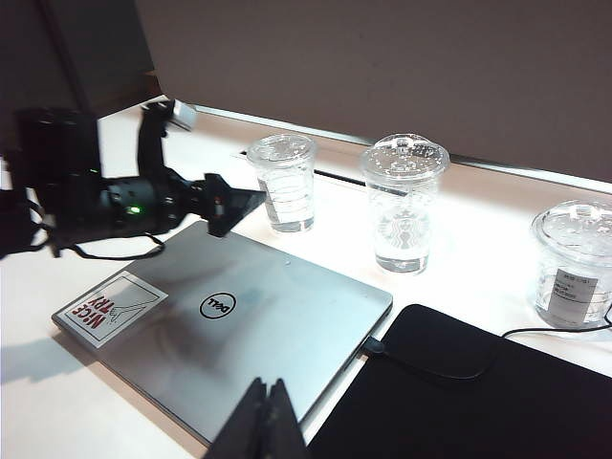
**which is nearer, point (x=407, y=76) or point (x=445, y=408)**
Point (x=445, y=408) is nearer the lens.

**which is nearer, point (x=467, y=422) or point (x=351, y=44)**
Point (x=467, y=422) is nearer the lens.

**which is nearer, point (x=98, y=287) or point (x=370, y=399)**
Point (x=370, y=399) is nearer the lens.

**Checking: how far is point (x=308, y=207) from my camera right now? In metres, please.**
Somewhere near 0.611 metres.

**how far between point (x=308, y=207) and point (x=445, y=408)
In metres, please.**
That's roughly 0.323 metres.

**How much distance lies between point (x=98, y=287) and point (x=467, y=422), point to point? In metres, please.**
My estimate is 0.437 metres.

